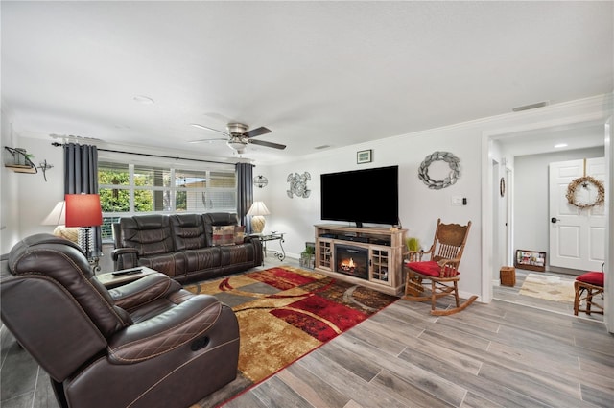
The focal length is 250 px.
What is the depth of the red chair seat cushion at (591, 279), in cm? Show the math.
Edge pixels: (576, 277), (604, 283)
Real span ≈ 31.1 cm
Span in the image = √((604 - 576)² + (283 - 277)²) = 29 px
Depth = focal length · real span / span in the image = 250 · 31.1 / 29 = 268.1 cm
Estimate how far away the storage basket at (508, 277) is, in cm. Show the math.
Edge pixels: (507, 266), (507, 286)
Real span ≈ 31.8 cm
Span in the image = 286 - 266 = 20 px
Depth = focal length · real span / span in the image = 250 · 31.8 / 20 = 397.5 cm
